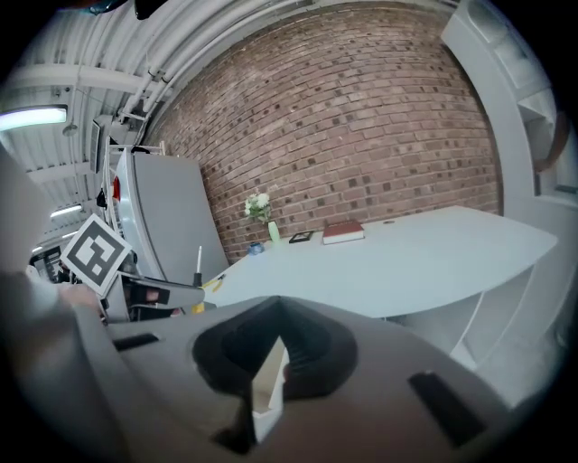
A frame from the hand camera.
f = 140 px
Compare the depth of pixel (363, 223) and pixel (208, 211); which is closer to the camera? Pixel (363, 223) is closer to the camera.
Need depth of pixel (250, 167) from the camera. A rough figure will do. 824 millimeters from the camera.
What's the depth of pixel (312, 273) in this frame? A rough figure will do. It's about 373 millimeters away.
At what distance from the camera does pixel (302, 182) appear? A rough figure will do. Its depth is about 745 millimeters.
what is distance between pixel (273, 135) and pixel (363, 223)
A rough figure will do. Somewhere around 734 millimeters.
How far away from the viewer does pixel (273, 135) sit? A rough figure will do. I'd say 720 millimeters.
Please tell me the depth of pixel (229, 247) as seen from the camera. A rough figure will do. The depth is 1067 millimeters.
